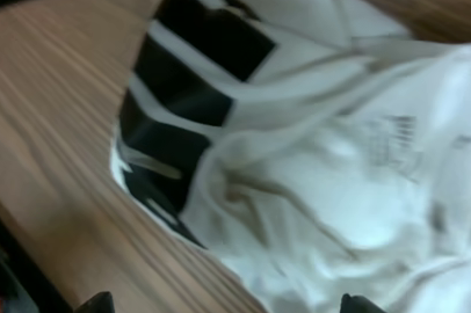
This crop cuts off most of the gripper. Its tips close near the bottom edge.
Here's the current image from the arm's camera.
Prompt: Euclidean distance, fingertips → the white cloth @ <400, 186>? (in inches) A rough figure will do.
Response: 4

